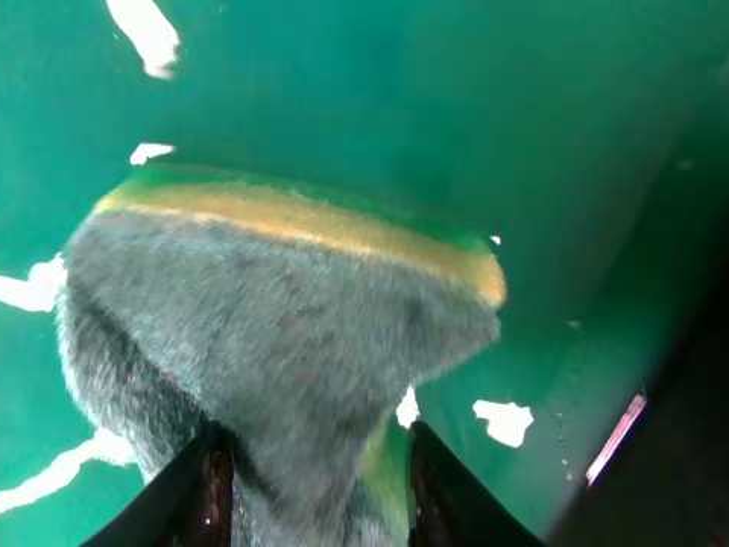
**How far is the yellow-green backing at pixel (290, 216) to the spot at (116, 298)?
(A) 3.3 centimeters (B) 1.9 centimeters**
(A)

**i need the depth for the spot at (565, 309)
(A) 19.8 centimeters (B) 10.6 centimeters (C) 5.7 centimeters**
(B)

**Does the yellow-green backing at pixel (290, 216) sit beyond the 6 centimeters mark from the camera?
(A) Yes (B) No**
(A)

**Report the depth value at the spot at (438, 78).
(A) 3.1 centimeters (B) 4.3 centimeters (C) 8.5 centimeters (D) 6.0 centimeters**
(C)

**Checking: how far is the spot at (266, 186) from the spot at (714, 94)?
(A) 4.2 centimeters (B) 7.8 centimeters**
(B)

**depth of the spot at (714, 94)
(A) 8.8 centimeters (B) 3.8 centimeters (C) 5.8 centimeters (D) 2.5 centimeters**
(A)

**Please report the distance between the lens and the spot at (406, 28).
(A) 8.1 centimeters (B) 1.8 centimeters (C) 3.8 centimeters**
(A)

